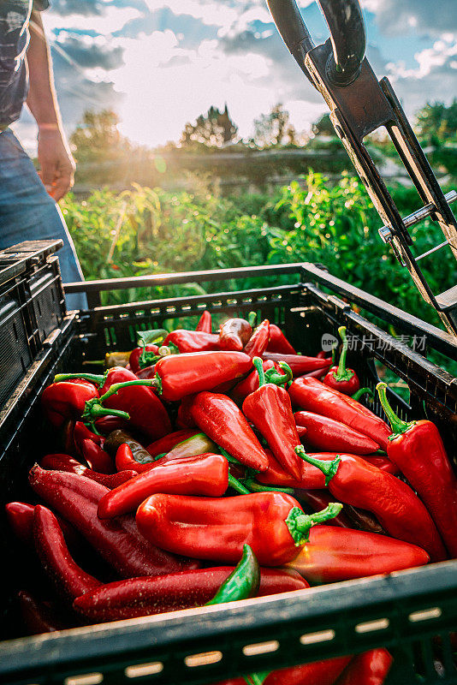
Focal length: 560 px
- Guess how far the red pepper near (173, 592) is from the lens.
a. 0.109m b. 0.372m c. 0.201m
- b
